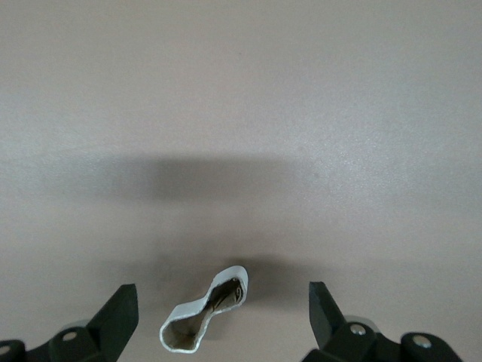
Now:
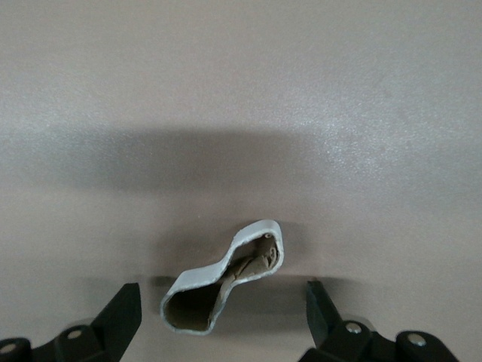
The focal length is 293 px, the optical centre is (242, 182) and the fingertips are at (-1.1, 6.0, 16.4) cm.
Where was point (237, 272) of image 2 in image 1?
[215, 305]
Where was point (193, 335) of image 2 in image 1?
[184, 354]
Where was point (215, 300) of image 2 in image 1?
[200, 326]
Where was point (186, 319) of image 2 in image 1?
[179, 341]
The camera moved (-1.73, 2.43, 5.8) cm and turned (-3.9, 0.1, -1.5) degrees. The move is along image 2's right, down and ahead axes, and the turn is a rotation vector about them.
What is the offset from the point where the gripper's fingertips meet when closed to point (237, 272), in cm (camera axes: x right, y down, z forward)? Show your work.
Same point in image 1: (215, 305)
Lens distortion: small
Corrected for the turn = (215, 305) rotated by (3.9, -0.1, 1.5) degrees = (212, 281)
Shift in x = 212 − 237 = -25 px
Pixels from centre = 212 − 242 = -30 px
Depth = (focal length × move right − pixels from centre × move ahead) ÷ shift = (293 × (-1.73) − (-30) × 5.8) ÷ (-25) = (-506.89 − (-174)) ÷ (-25) = -332.89 ÷ (-25) = 13.3 cm
Right of the camera = (x − centre x) × depth ÷ focal length = (237 − 242) × 13.3 ÷ 293 = -0.2 cm
Down from the camera = (y − centre y) × depth ÷ focal length = (272 − 182) × 13.3 ÷ 293 = 4.1 cm
From the fingertips = (right, down, depth) − fingertips = (-0.2, 4.1, 13.3) − (-1.1, 6.0, 16.4) = (0.9, -1.9, -3.1) cm
Between the fingers? no
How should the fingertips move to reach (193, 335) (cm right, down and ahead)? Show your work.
Same point in image 1: (184, 354)
Lens distortion: small
Corrected for the turn = (184, 354) rotated by (3.9, -0.1, 1.5) degrees = (182, 327)
Shift in x = 182 − 193 = -11 px
Pixels from centre = 182 − 242 = -60 px
Depth = (focal length × move right − pixels from centre × move ahead) ÷ shift = (293 × (-1.73) − (-60) × 5.8) ÷ (-11) = (-506.89 − (-348)) ÷ (-11) = -158.89 ÷ (-11) = 14.4 cm
Right of the camera = (x − centre x) × depth ÷ focal length = (193 − 242) × 14.4 ÷ 293 = -2.4 cm
Down from the camera = (y − centre y) × depth ÷ focal length = (335 − 182) × 14.4 ÷ 293 = 7.5 cm
From the fingertips = (right, down, depth) − fingertips = (-2.4, 7.5, 14.4) − (-1.1, 6.0, 16.4) = (-1.3, 1.5, -2.0) cm
Between the fingers? maybe
